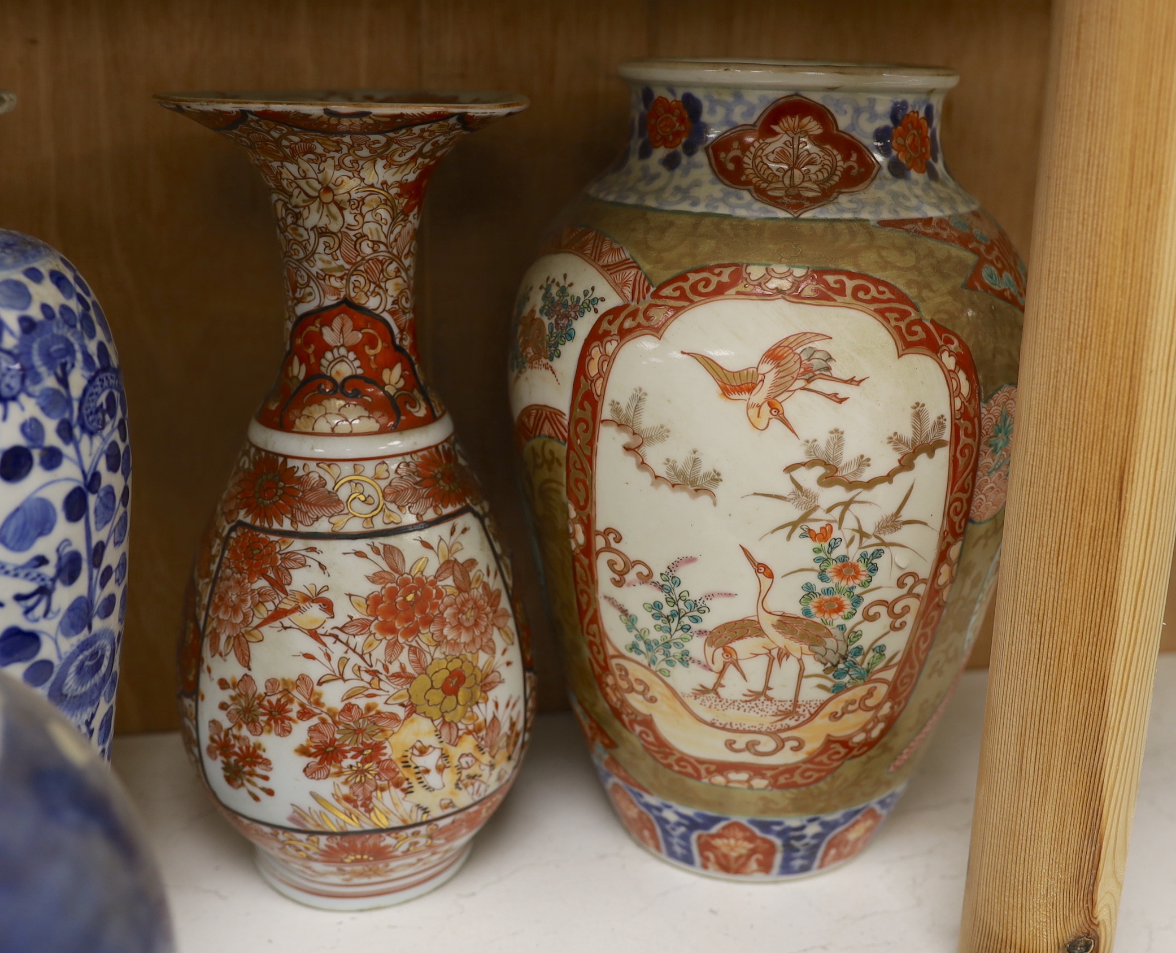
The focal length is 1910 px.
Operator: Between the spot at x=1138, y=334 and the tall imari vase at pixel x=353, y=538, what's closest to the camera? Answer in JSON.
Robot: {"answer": "spot at x=1138, y=334"}
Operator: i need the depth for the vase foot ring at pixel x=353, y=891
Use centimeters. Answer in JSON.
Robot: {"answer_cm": 75.2}
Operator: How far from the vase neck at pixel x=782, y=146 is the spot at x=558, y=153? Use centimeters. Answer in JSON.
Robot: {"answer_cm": 15.4}
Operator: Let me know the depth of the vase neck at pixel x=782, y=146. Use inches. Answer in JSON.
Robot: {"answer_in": 27.6}
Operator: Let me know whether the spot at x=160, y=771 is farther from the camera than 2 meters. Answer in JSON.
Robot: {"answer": false}
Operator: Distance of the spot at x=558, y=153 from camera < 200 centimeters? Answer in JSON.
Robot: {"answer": true}
